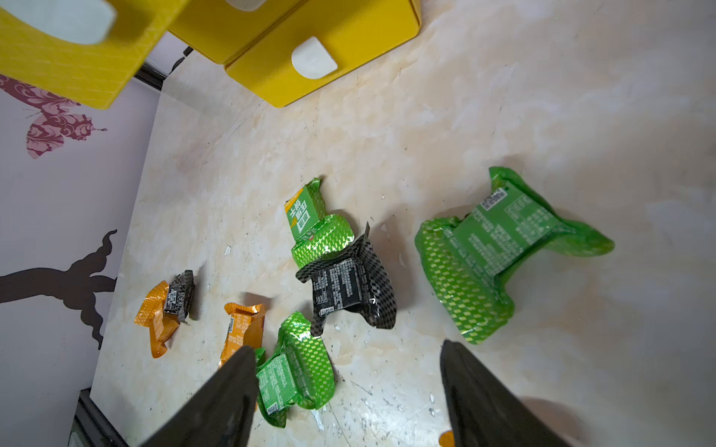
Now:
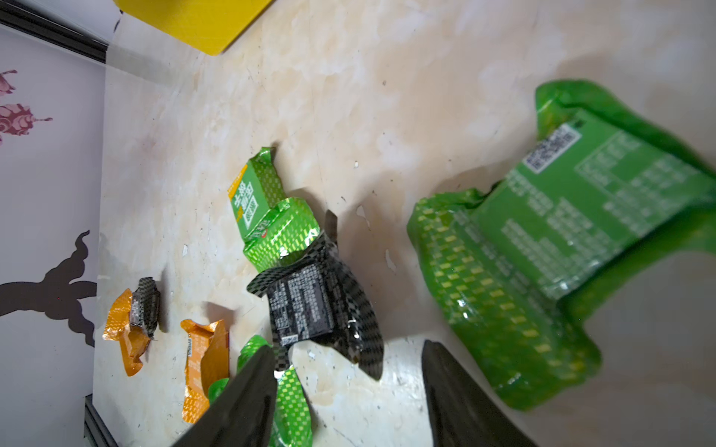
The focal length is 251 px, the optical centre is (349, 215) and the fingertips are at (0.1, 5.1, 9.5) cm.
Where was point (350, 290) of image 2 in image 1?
[374, 277]
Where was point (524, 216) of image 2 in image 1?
[479, 232]
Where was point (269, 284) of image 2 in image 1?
[314, 272]
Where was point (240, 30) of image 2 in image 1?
[303, 95]
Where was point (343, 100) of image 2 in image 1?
[377, 155]
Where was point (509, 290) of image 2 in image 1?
[471, 274]
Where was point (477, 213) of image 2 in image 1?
[456, 230]
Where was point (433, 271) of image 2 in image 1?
[429, 264]
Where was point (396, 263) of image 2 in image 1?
[405, 262]
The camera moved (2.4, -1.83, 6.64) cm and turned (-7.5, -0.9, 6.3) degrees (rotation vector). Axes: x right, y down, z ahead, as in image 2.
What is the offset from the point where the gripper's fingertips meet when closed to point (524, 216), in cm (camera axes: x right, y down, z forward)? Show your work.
Same point in image 1: (479, 232)
Lens distortion: small
Without the rotation = (479, 232) rotated by (7.5, 0.9, -6.3) degrees = (484, 184)
Shift in x = 484 - 524 = -40 px
Pixels from centre = 484 - 349 = 135 px
Depth = (focal length * move right - pixels from centre * move ahead) / shift = (251 * 2.4 - 135 * 6.64) / (-40) = (602.4 - 896.4) / (-40) = -294 / (-40) = 7.3 cm
Right of the camera = (x - centre x) * depth / focal length = (524 - 349) * 7.3 / 251 = 5.1 cm
Down from the camera = (y - centre y) * depth / focal length = (216 - 215) * 7.3 / 251 = 0.0 cm
Offset = (right, down, depth) - fingertips = (5.1, 0.0, 7.3) - (0.1, 5.1, 9.5) = (5.0, -5.1, -2.2) cm
Is that point where the fingertips would close? no
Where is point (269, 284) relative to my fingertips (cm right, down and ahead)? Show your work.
Same point in image 1: (314, 272)
Lens distortion: small
Without the rotation = (314, 272) rotated by (7.5, 0.9, -6.3) degrees = (323, 241)
Shift in x = 323 - 269 = 54 px
Pixels from centre = 323 - 349 = -26 px
Depth = (focal length * move right - pixels from centre * move ahead) / shift = (251 * 2.4 - (-26) * 6.64) / 54 = (602.4 - (-172.64)) / 54 = 775.04 / 54 = 14.4 cm
Right of the camera ≈ -4.6 cm
Down from the camera ≈ 3.7 cm
Offset = (right, down, depth) - fingertips = (-4.6, 3.7, 14.4) - (0.1, 5.1, 9.5) = (-4.7, -1.4, 4.9) cm
Is that point where the fingertips would close? no
